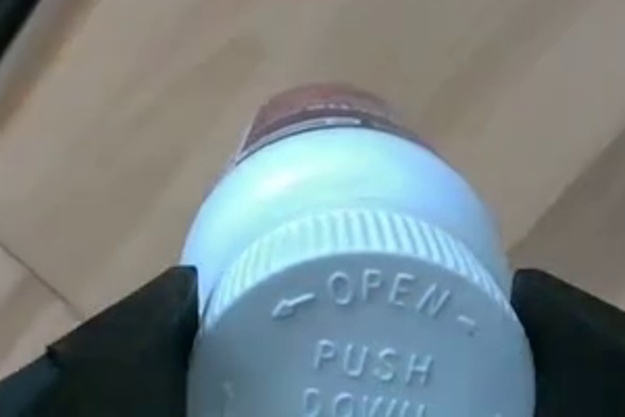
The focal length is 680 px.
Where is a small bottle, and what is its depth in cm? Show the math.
Position in the image: (359, 384)
Edges: (202, 319), (510, 311)
Apparent size = √((510 - 202)² + (319 - 311)²) = 308 px
Physical size ≈ 4.0 cm
Distance = focal length × physical size / apparent size = 680 × 4.0 / 308 = 8.8 cm
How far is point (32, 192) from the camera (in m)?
0.333
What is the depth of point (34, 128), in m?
0.329
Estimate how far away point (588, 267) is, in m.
0.326
